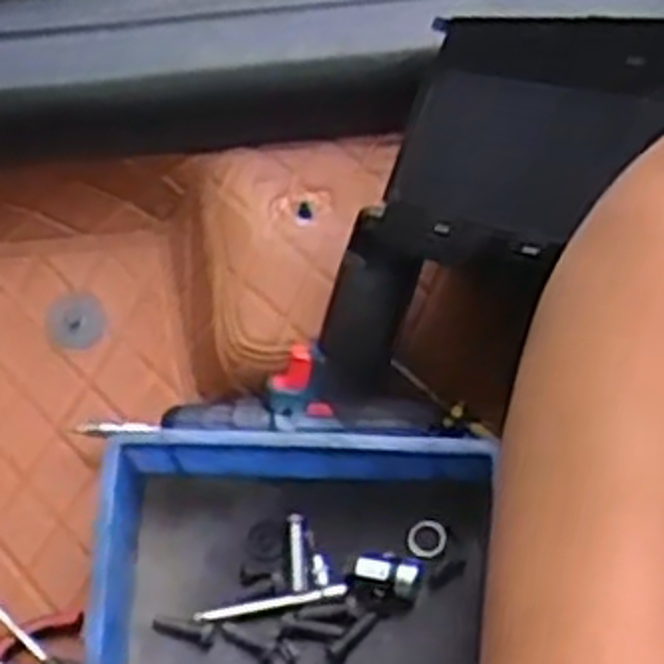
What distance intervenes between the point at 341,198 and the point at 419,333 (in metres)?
0.112

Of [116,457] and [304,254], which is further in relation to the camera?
[304,254]

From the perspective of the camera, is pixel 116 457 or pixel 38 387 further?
pixel 38 387

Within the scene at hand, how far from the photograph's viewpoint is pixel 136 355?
33.42 inches

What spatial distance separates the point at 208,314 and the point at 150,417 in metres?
0.083

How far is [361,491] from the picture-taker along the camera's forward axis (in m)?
0.777

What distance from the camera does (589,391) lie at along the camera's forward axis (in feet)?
1.058

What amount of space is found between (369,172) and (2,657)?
16.26 inches

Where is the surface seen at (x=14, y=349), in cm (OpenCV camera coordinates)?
(-23.0, 1.3, 86.0)

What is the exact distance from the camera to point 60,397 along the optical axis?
0.843 metres

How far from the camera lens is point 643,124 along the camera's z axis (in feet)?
2.121

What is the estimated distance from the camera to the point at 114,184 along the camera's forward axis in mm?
858

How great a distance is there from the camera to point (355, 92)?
826 millimetres

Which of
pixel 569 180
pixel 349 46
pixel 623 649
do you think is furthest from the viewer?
pixel 349 46

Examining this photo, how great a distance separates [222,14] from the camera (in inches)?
32.19

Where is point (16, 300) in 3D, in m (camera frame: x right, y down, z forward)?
(-0.232, -0.023, 0.875)

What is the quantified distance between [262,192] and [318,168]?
0.043 meters

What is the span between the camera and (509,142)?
0.688 m

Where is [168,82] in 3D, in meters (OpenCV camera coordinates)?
(-0.108, -0.163, 0.801)

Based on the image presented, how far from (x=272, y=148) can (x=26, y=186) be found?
0.175 metres

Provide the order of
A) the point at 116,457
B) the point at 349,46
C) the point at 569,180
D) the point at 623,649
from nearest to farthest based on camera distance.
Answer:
the point at 623,649 < the point at 569,180 < the point at 116,457 < the point at 349,46

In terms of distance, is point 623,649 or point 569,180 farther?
point 569,180

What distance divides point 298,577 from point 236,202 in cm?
26.2
